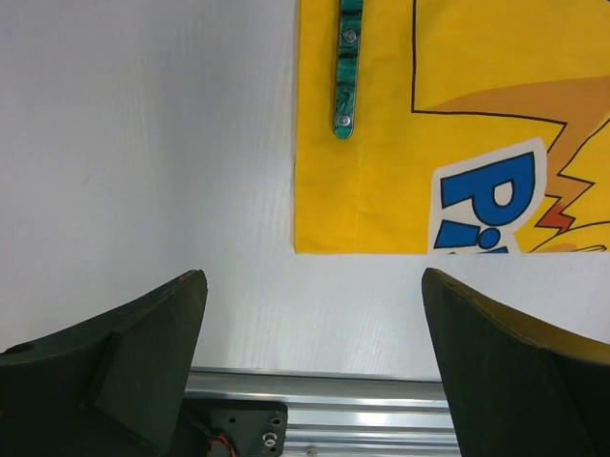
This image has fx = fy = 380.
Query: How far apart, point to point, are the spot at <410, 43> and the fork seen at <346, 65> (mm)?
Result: about 40 mm
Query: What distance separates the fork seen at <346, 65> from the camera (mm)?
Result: about 213 mm
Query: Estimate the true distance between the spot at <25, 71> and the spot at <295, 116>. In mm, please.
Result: about 155 mm
